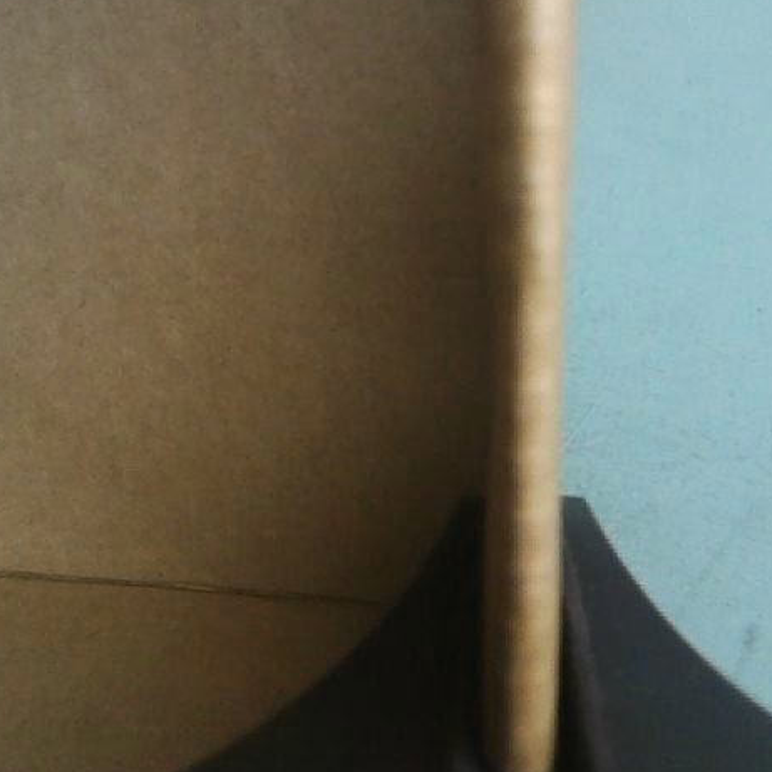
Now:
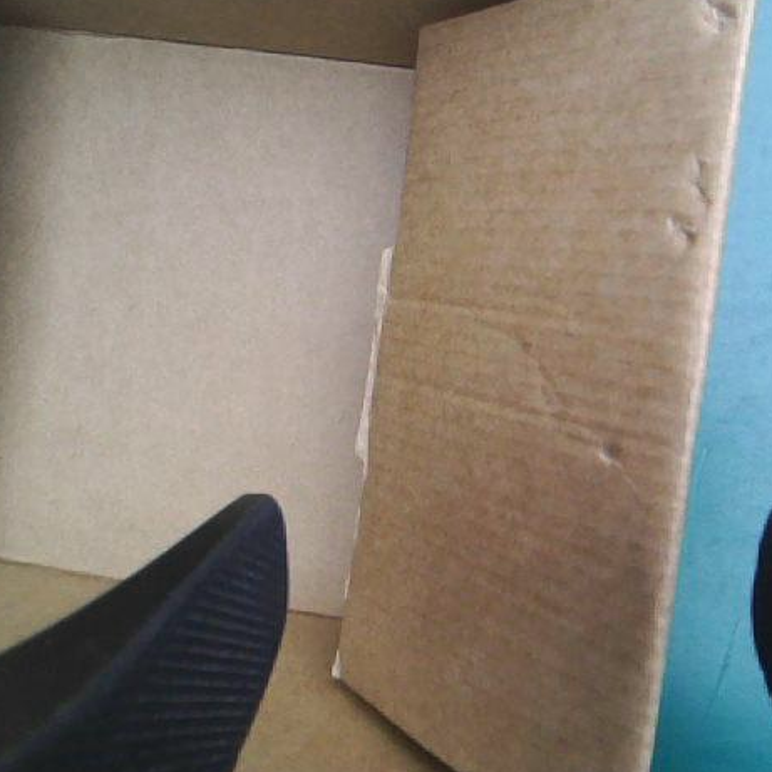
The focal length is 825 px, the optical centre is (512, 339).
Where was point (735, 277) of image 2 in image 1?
[660, 418]
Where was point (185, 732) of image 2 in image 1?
on the gripper
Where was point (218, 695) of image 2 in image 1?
on the gripper
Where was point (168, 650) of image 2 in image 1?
on the gripper
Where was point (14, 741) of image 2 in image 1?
on the gripper
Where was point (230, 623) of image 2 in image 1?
on the gripper
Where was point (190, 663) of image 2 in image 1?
on the gripper
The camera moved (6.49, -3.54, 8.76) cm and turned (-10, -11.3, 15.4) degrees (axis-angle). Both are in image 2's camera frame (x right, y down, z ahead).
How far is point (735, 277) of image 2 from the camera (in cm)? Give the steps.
In image 1: (660, 418)
Lens distortion: small
Corrected for the turn = (660, 418) rotated by (10, 11.3, -15.4) degrees = (833, 208)
Parallax in x = 833 - 735 = 98 px
Pixels from centre = 833 - 512 = 321 px
Depth = (focal length * move right - pixels from centre * move ahead) / parallax = (825 * 6.49 - 321 * 8.76) / 98 = (5354.25 - 2811.96) / 98 = 2542.29 / 98 = 25.9 cm
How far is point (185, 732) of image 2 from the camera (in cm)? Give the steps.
In image 1: it moves with the camera, so can't triangulate
Depth: about 9.0 cm
